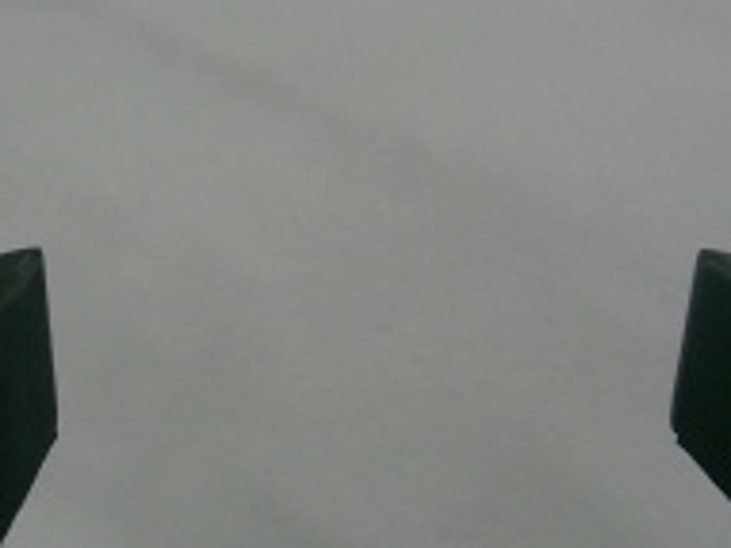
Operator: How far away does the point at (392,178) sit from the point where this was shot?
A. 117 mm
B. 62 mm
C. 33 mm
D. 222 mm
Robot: D. 222 mm
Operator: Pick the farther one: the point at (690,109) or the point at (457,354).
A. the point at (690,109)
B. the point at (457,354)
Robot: A. the point at (690,109)
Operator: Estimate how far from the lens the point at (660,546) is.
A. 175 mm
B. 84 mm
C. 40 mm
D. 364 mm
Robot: A. 175 mm
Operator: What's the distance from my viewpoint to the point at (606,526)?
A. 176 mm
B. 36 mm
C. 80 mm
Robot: A. 176 mm
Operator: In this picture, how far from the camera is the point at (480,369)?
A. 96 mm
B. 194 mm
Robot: B. 194 mm
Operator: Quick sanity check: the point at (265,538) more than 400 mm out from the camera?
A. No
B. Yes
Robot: A. No
